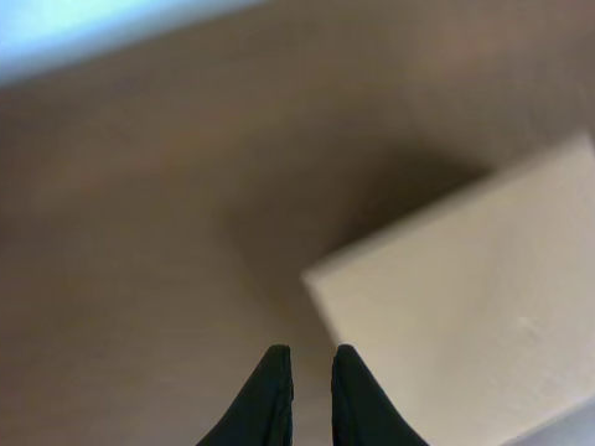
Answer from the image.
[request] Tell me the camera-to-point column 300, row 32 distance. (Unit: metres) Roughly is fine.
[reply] ~0.39 m
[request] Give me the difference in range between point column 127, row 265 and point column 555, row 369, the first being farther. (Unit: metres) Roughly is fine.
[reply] ~0.15 m
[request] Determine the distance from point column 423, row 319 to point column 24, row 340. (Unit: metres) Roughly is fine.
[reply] ~0.35 m
